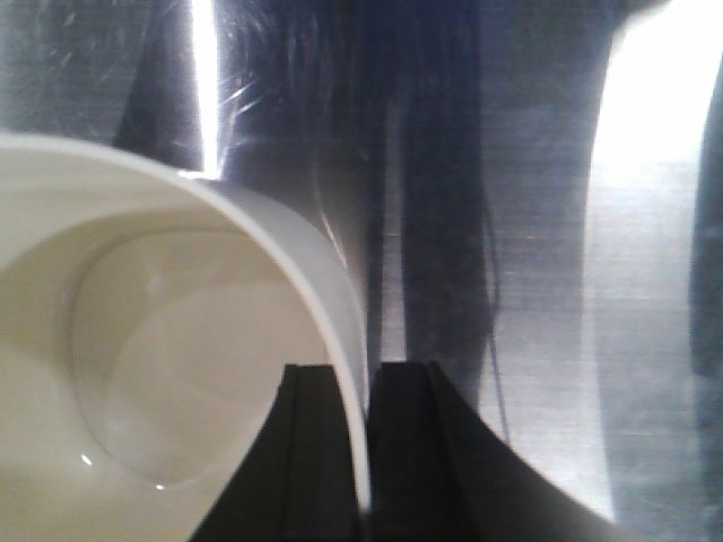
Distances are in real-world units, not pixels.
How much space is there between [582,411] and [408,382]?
0.437 feet

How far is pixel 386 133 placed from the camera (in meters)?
0.206

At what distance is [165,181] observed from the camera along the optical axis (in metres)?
0.130

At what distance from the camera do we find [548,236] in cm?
20.6

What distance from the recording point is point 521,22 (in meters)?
0.203

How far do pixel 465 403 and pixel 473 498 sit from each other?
0.085 ft

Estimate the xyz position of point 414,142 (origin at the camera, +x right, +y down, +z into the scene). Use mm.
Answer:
(20, -40, 205)

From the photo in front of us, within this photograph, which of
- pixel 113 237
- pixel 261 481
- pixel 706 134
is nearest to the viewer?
pixel 261 481

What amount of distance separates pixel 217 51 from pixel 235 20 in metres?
0.013

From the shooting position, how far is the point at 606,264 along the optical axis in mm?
206

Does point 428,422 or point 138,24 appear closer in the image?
point 428,422

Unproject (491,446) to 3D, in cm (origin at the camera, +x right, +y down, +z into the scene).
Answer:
(1.9, 2.8, 8.2)

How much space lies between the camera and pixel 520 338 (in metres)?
0.208

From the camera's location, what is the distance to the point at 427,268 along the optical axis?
0.679 ft

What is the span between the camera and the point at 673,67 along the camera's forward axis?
0.662ft

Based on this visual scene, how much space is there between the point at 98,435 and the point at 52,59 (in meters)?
0.137

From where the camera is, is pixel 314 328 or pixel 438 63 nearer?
pixel 314 328

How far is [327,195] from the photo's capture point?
20.7 cm

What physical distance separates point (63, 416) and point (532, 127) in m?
0.185

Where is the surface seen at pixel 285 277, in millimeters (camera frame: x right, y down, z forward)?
(-24, 8, 174)

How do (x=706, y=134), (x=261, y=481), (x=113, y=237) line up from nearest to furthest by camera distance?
1. (x=261, y=481)
2. (x=113, y=237)
3. (x=706, y=134)

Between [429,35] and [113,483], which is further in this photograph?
[429,35]
